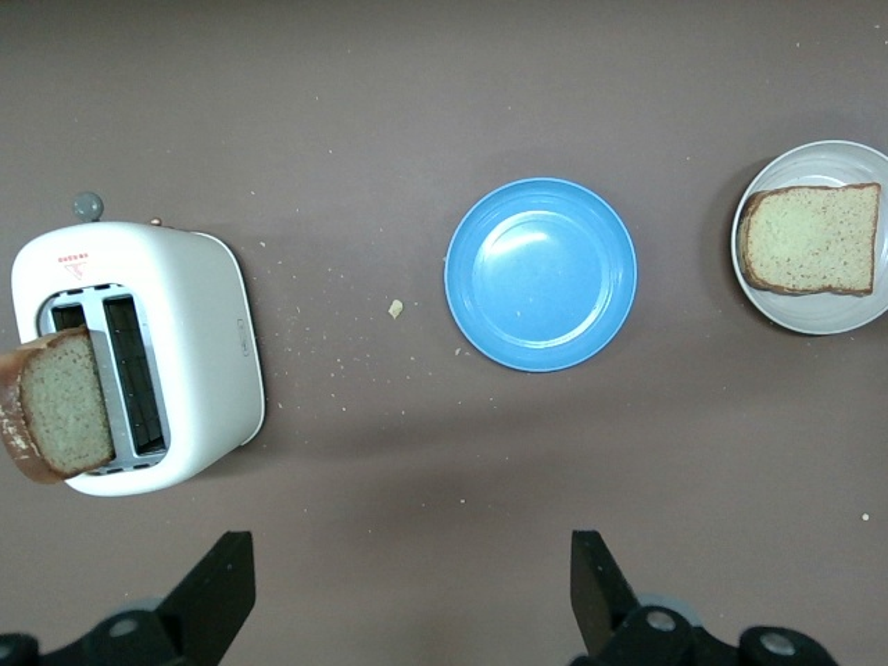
Identify the slice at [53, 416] and give its position relative to the camera as x, y, z in inches, using the axes x right, y down, z forward.

(-11.1, 2.2, 15.0)

From the spot where the gripper fingertips meet, where is the toaster? I want three numbers in inches, along the camera axes x right, y down, z forward.

(-8.6, -3.9, 10.1)

